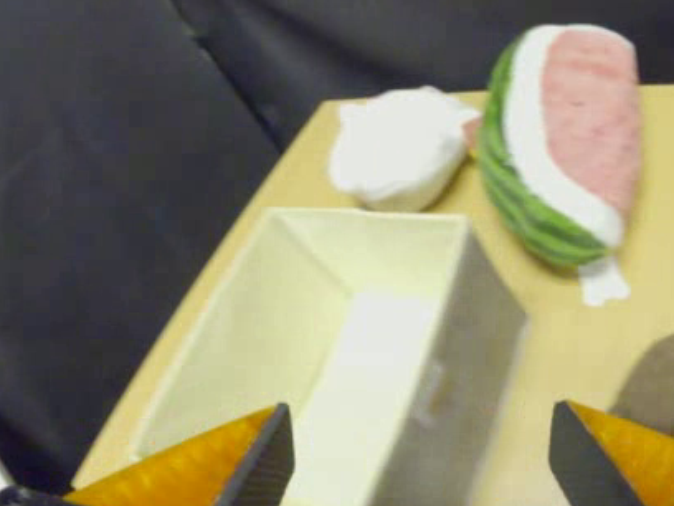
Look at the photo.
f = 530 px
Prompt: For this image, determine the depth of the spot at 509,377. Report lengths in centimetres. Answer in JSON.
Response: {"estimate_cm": 40.7}

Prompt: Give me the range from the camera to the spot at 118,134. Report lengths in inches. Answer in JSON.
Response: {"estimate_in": 37.7}

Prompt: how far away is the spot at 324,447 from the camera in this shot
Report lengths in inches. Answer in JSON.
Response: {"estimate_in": 17.7}

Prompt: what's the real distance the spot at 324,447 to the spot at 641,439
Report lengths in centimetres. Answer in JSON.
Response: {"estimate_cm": 38.1}

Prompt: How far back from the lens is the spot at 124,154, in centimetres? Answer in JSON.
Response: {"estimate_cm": 98.1}

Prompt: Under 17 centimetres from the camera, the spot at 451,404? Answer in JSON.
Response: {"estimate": false}

